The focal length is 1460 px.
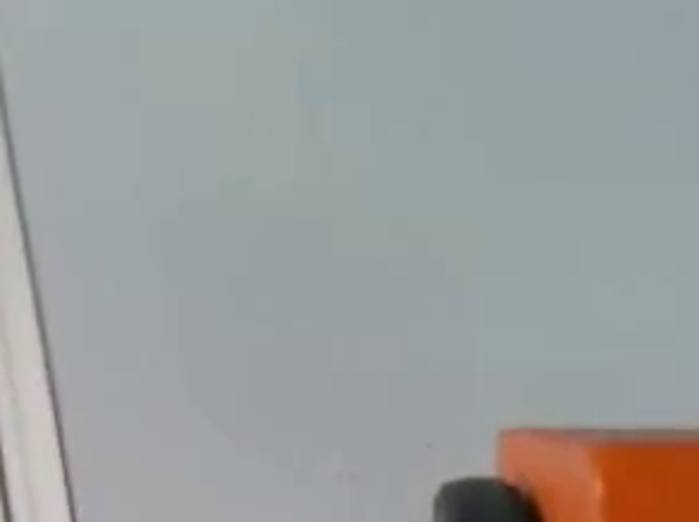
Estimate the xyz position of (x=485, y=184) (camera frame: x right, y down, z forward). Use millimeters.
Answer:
(23, -13, 251)

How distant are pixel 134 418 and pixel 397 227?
0.181ft

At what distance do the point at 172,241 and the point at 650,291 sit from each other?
8.1 centimetres

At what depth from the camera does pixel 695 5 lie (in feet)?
0.827

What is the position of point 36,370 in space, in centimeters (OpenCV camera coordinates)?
(-5.3, 1.9, 24.9)

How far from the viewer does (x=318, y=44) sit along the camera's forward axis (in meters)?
0.251

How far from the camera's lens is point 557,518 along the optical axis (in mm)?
104

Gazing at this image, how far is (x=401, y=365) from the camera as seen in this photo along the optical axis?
0.819 feet

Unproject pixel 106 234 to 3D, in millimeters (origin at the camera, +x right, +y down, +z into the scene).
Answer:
(-42, -4, 250)

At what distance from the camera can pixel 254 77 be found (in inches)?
9.87

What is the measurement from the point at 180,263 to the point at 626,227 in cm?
7.6

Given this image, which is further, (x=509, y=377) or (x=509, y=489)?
(x=509, y=377)

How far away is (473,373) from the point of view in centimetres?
25.0

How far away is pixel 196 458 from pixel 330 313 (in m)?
0.033

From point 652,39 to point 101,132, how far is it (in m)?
0.096

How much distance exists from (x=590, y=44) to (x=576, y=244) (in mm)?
35

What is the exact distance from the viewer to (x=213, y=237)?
250mm

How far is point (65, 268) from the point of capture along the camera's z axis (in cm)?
25.0

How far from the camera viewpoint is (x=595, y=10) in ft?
0.826

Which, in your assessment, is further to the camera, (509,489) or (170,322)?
(170,322)
